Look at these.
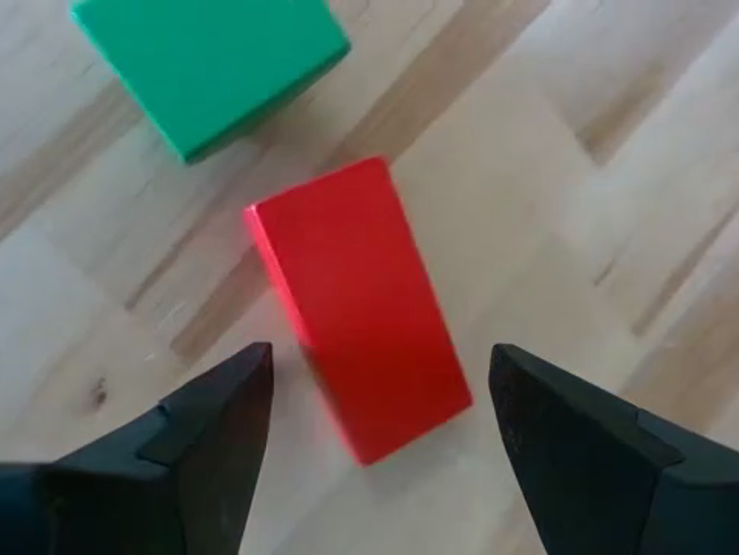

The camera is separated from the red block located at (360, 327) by 0.101 metres.
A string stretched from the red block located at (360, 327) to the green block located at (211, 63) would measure 0.057 metres.
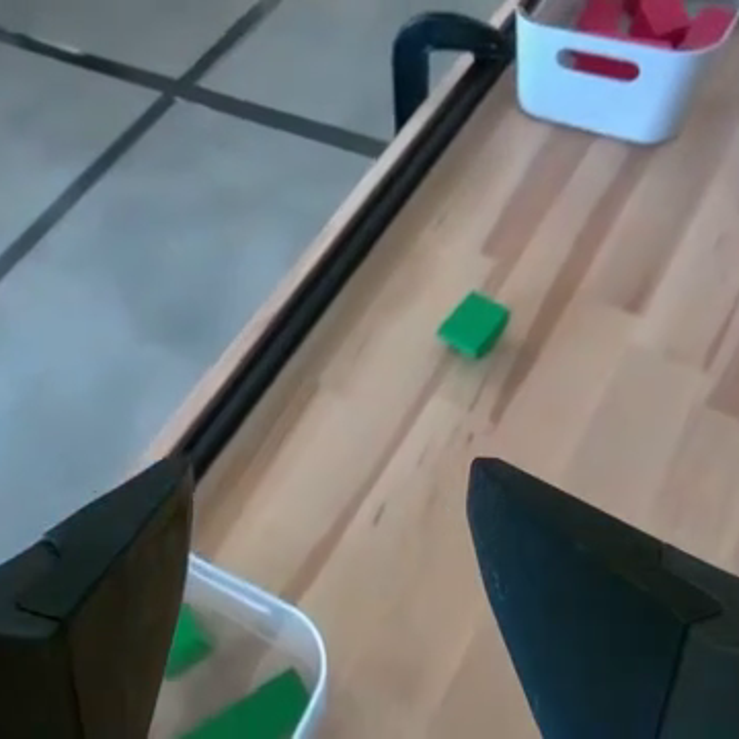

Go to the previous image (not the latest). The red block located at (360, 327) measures 0.030 metres across.
